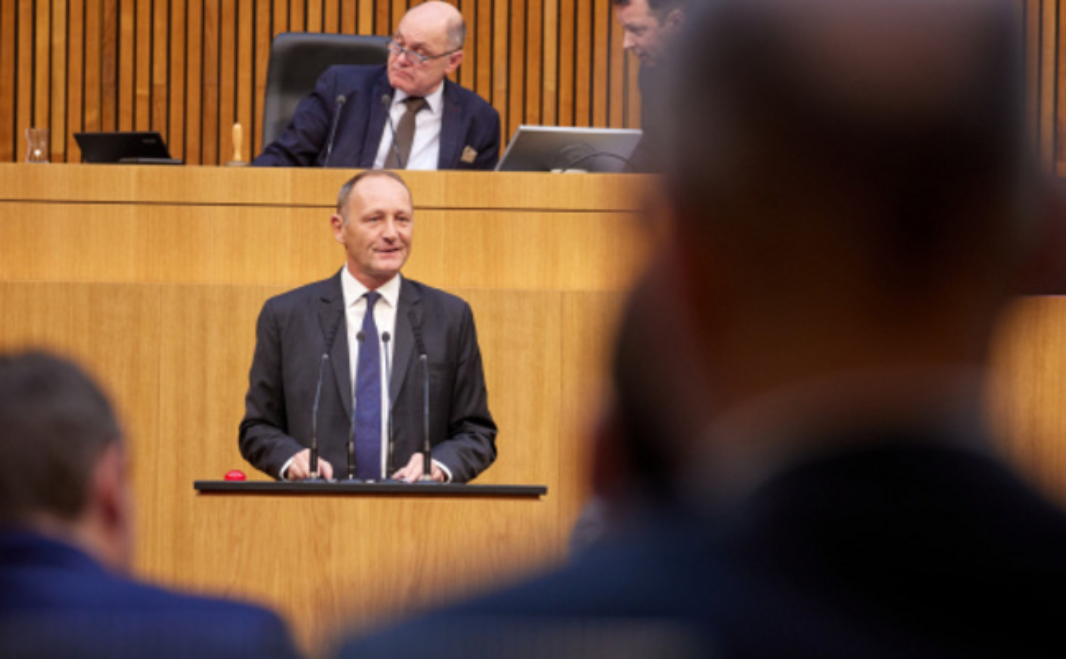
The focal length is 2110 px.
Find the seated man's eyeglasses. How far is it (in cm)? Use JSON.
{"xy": [416, 55], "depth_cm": 494.6}
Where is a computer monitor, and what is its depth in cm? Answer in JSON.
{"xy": [569, 149], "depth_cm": 466.2}
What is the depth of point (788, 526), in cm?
185.0
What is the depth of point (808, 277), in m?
1.870
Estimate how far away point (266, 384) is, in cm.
397.1
